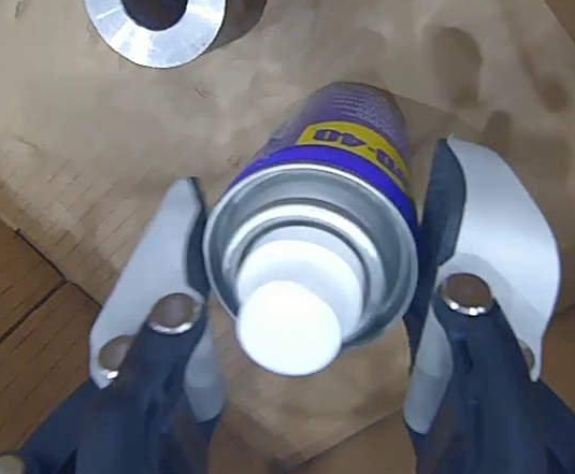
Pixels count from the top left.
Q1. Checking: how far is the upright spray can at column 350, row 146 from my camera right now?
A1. 10.6 cm.

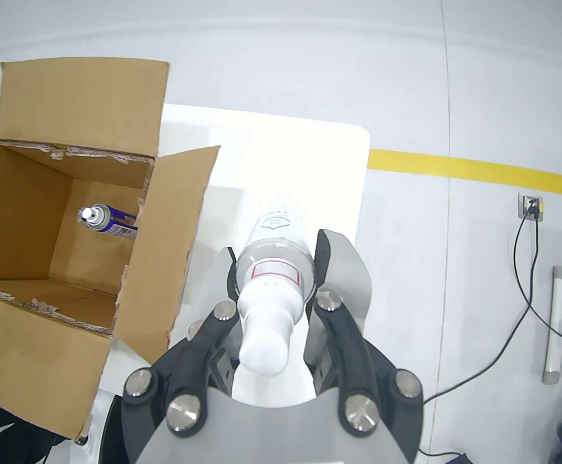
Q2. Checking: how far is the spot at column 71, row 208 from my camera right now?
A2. 47.9 cm.

